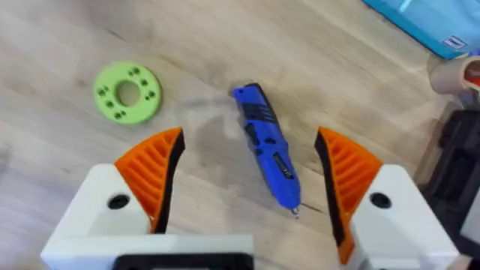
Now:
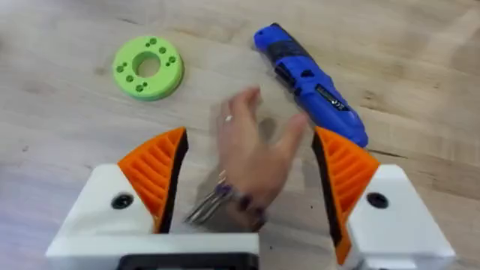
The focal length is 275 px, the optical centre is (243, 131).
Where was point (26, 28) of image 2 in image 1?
out of view
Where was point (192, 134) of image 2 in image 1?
hidden
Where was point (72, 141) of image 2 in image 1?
[3, 202]
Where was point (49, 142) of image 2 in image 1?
out of view
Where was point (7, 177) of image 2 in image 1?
out of view
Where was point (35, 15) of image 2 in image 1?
out of view
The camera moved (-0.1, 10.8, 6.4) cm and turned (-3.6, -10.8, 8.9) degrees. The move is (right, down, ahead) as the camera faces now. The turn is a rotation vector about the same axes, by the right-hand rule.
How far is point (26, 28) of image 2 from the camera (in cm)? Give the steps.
Match in image 1: out of view, so can't triangulate
Estimated depth ≈ 38.0 cm
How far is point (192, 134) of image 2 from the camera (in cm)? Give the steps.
Match in image 1: hidden, so can't triangulate
Estimated depth ≈ 39.2 cm
